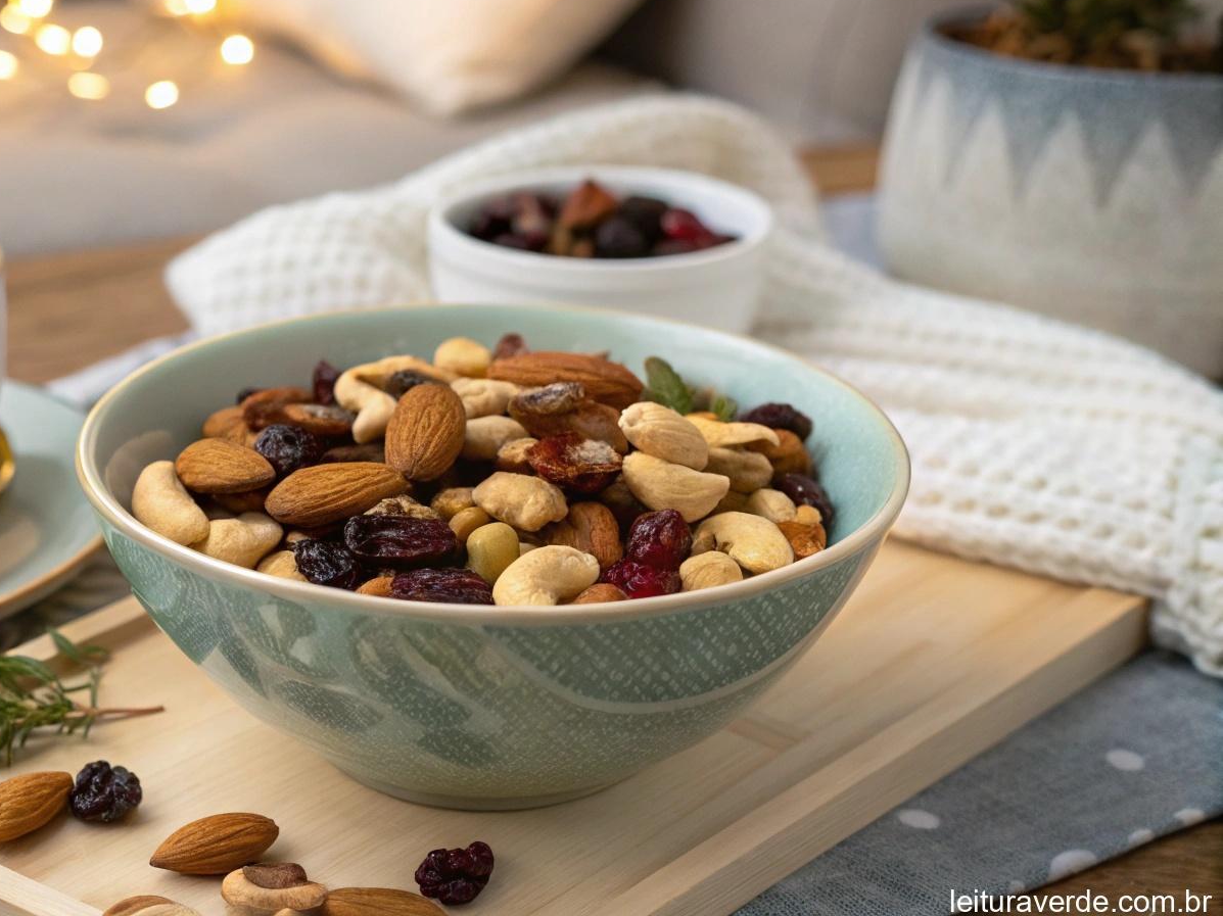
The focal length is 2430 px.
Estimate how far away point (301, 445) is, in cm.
48.9
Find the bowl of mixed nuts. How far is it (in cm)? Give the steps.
Position in the image: (490, 534)
Endpoints: (106, 528), (876, 539)
Apparent size = sqrt((876 - 106)^2 + (539 - 528)^2) = 770 px
Actual size ≈ 14.8 cm
Distance = focal length * actual size / apparent size = 2430 * 14.8 / 770 = 46.7 cm
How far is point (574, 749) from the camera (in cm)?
44.6
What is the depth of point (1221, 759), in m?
0.504
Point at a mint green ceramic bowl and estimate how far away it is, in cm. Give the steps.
Position in the image: (468, 657)
Endpoints: (111, 550), (842, 595)
Apparent size = sqrt((842 - 111)^2 + (595 - 550)^2) = 732 px
Actual size ≈ 13.4 cm
Distance = focal length * actual size / apparent size = 2430 * 13.4 / 732 = 44.5 cm
